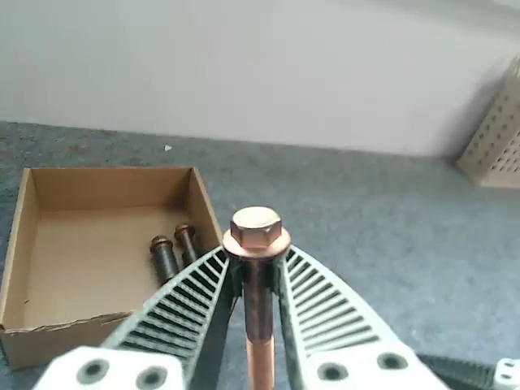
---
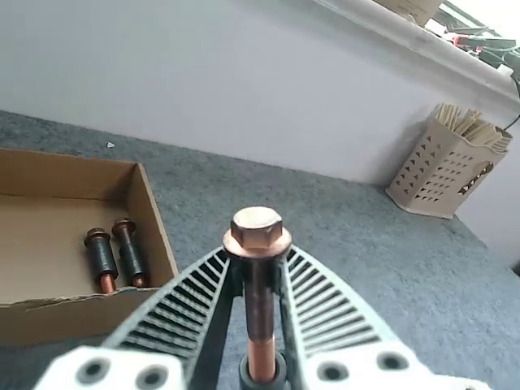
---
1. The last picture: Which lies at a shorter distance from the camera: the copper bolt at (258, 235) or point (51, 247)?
copper bolt at (258, 235)
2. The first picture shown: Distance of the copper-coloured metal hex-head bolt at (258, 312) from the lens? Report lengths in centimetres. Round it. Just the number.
12
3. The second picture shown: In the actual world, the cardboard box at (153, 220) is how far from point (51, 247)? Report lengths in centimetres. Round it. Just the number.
8
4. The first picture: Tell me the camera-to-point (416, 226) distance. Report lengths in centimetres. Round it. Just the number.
48
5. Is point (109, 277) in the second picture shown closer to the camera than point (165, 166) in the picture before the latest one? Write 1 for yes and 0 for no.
1
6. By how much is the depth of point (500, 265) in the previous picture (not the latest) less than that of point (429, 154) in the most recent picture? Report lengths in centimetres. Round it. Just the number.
18
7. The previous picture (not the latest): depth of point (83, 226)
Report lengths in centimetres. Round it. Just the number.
34
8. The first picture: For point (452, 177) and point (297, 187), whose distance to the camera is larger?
point (452, 177)
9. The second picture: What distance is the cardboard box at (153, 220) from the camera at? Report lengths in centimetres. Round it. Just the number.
31
